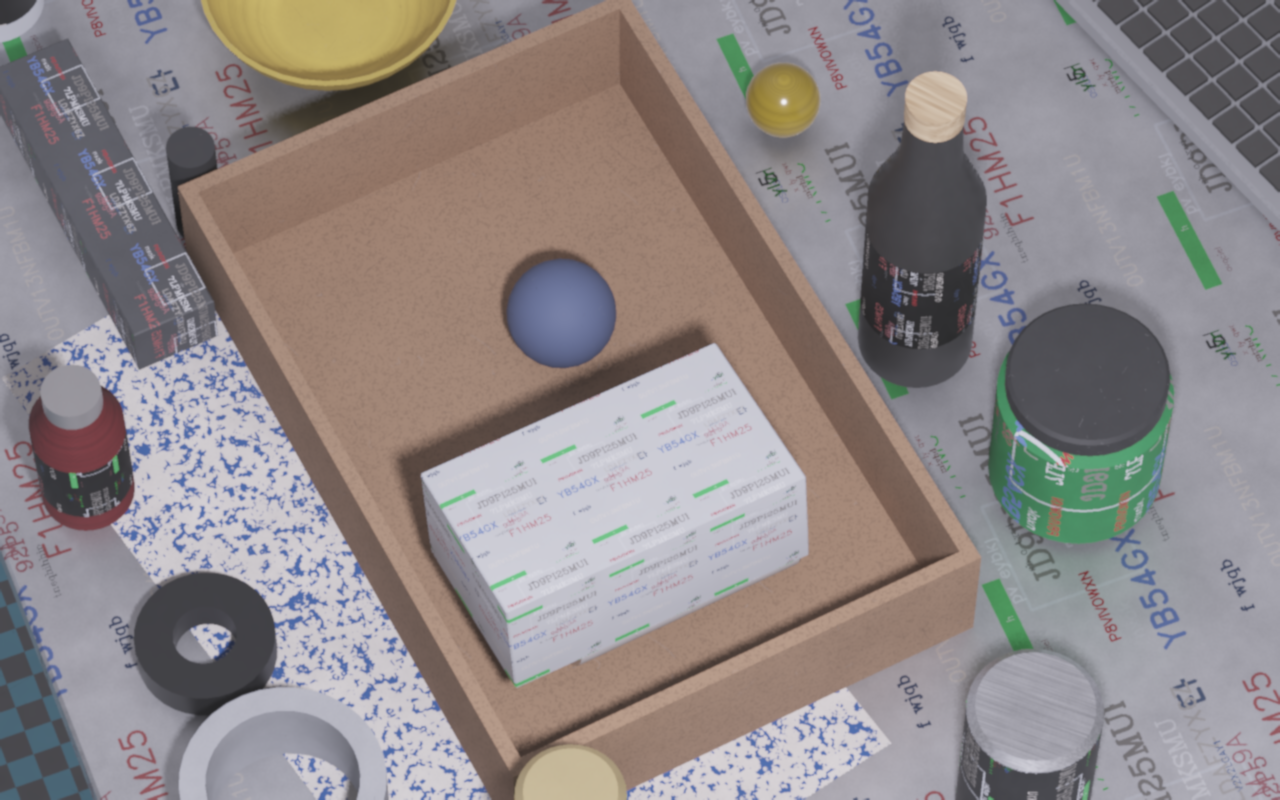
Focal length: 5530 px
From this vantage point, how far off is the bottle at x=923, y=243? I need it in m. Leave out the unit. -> 2.75
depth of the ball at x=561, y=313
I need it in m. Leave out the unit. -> 2.83
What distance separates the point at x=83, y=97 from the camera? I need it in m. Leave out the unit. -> 2.91
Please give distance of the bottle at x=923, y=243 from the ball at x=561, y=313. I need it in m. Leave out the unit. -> 0.20
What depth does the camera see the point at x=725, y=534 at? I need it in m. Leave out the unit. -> 2.70
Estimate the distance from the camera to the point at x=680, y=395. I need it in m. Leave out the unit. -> 2.73
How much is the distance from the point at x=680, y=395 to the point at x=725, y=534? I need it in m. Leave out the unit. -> 0.08
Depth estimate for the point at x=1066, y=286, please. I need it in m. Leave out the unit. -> 2.90
